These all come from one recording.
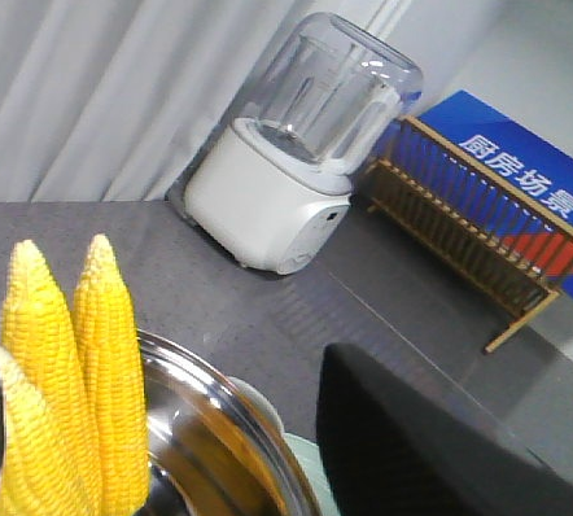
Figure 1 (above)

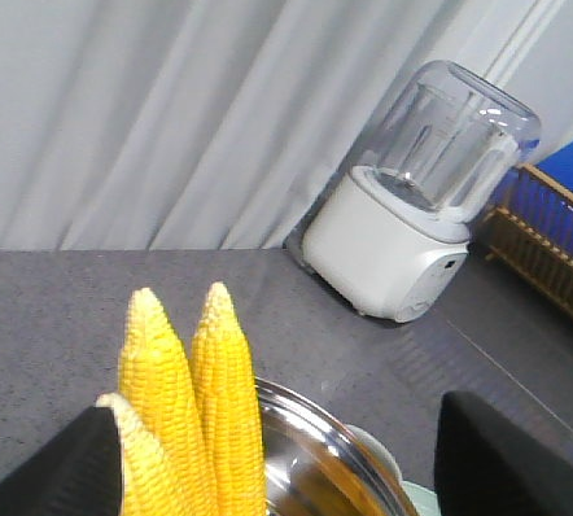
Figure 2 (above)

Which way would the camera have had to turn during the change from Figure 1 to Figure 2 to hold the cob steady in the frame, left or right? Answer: right
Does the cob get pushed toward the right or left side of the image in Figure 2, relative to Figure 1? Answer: right
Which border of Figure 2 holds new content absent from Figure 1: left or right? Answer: left
